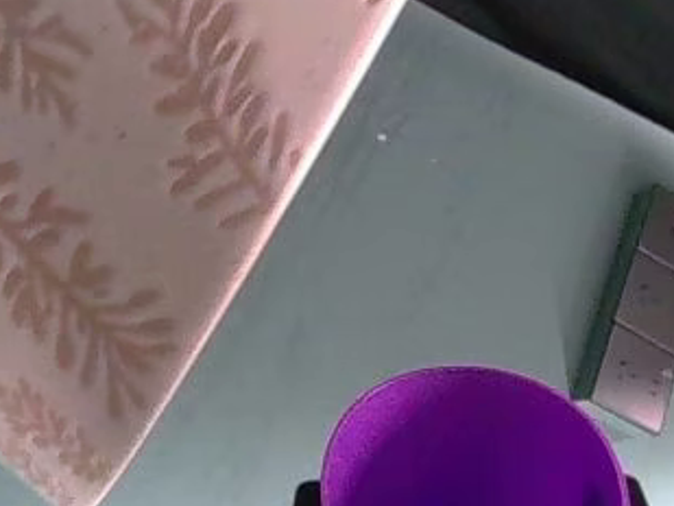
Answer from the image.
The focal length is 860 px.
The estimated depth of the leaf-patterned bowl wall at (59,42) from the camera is 8.2 cm.
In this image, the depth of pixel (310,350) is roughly 79.7 cm.
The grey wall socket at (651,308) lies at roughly 88.3 cm from the camera.
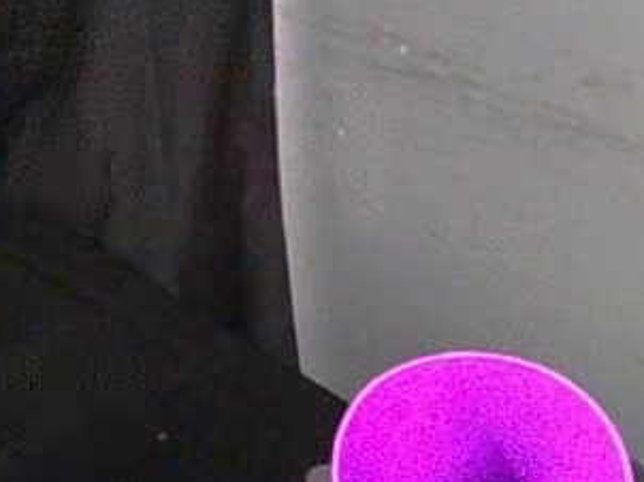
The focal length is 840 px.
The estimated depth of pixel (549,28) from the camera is 72.2 cm.
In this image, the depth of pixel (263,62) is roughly 90.0 cm.
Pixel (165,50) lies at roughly 93.9 cm from the camera.
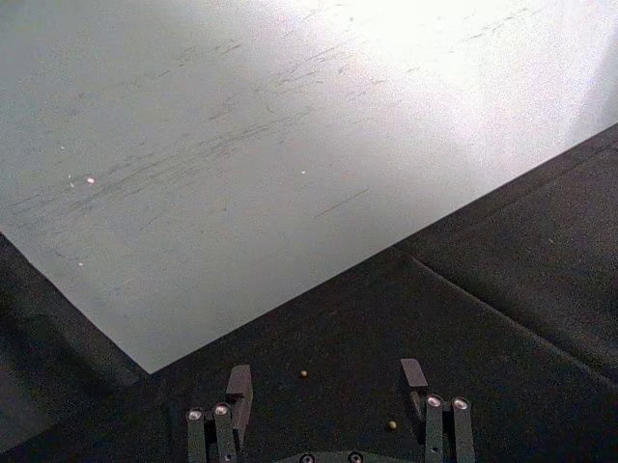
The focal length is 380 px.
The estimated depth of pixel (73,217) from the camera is 59.4 cm.
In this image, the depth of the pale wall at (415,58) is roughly 70.4 cm.
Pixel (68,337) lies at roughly 54.5 cm from the camera.
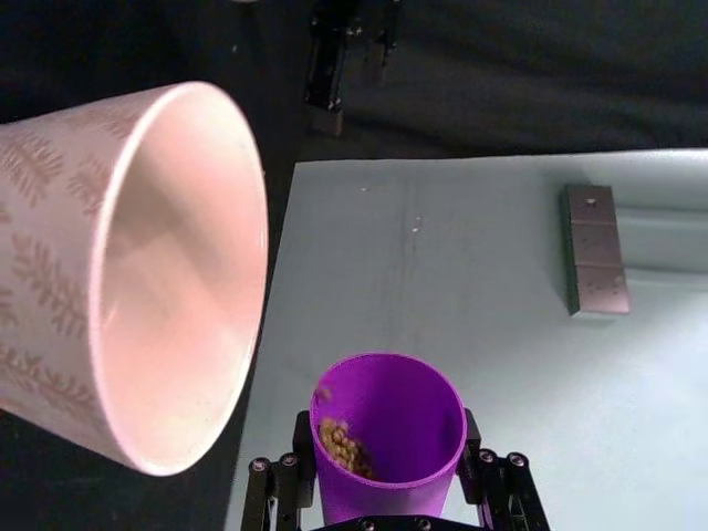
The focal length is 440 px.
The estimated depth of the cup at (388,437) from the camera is 16.5 cm.
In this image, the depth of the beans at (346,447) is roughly 16.2 cm.
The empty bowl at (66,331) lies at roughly 9.2 cm from the camera.
